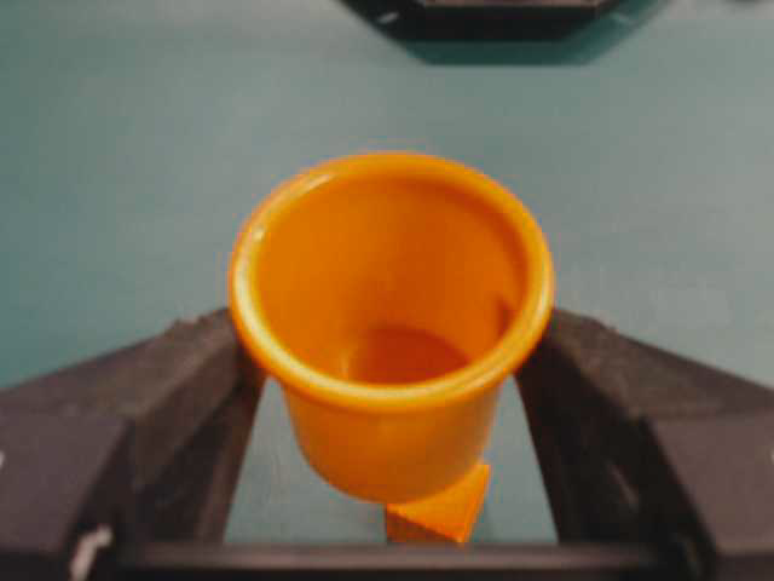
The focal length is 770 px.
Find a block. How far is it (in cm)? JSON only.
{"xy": [443, 508], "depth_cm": 20.3}
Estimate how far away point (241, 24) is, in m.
0.424
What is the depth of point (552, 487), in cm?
13.5
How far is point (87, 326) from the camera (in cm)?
30.3
